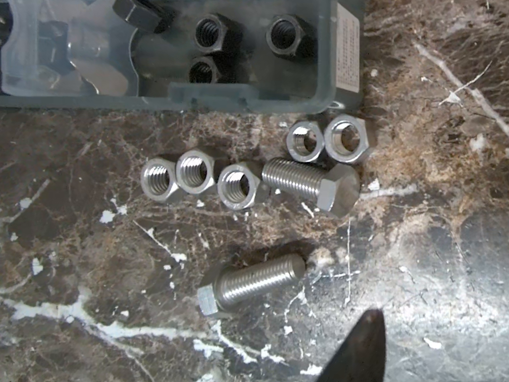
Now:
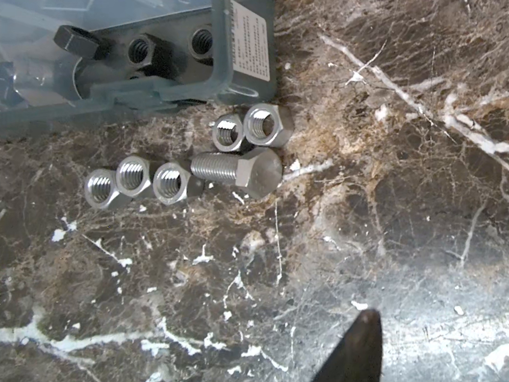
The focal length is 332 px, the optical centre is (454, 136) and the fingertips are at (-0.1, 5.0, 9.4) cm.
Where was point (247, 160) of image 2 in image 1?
[332, 181]
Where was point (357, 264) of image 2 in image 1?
[434, 301]
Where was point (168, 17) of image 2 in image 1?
out of view
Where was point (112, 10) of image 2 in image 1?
out of view
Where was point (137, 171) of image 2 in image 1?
[198, 166]
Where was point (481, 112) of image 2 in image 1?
out of view
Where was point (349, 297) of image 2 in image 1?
[422, 333]
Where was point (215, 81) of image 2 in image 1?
[317, 100]
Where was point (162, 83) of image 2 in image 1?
[251, 92]
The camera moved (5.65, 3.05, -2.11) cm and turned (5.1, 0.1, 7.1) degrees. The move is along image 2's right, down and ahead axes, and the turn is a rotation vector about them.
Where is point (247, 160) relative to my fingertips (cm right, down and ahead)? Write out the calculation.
In image 1: (332, 181)
Lens distortion: small
Corrected for the turn = (332, 181) rotated by (-5.1, -0.1, -7.1) degrees = (338, 227)
Parallax in x = 338 − 247 = 91 px
Pixels from centre = 338 − 454 = -116 px
Depth = (focal length × move right − pixels from centre × move ahead) / parallax = (332 × 5.65 − (-116) × (-2.11)) / 91 = (1875.8 − 244.76) / 91 = 1631.04 / 91 = 17.9 cm
Right of the camera = (x − centre x) × depth / focal length = (247 − 454) × 17.9 / 332 = -11.2 cm
Down from the camera = (y − centre y) × depth / focal length = (160 − 136) × 17.9 / 332 = 1.3 cm
Offset = (right, down, depth) − fingertips = (-11.2, 1.3, 17.9) − (-0.1, 5.0, 9.4) = (-11.1, -3.7, 8.5) cm
Between the fingers? no
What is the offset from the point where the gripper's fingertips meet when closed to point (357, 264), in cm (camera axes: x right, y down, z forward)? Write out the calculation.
In image 1: (434, 301)
Lens distortion: small
Corrected for the turn = (434, 301) rotated by (-5.1, -0.1, -7.1) degrees = (456, 341)
Parallax in x = 456 − 357 = 99 px
Pixels from centre = 456 − 454 = 2 px
Depth = (focal length × move right − pixels from centre × move ahead) / parallax = (332 × 5.65 − 2 × (-2.11)) / 99 = (1875.8 − (-4.22)) / 99 = 1880.02 / 99 = 19.0 cm
Right of the camera ≈ -5.6 cm
Down from the camera ≈ 6.8 cm
Offset = (right, down, depth) − fingertips = (-5.6, 6.8, 19.0) − (-0.1, 5.0, 9.4) = (-5.5, 1.8, 9.6) cm
Between the fingers? no
